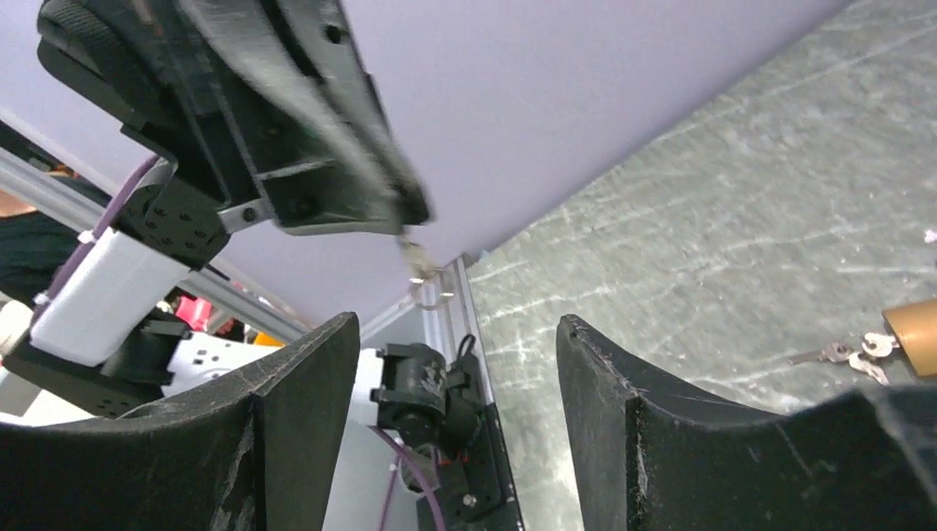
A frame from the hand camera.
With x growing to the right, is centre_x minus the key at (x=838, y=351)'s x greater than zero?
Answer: no
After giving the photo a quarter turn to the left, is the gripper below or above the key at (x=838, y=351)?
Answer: below
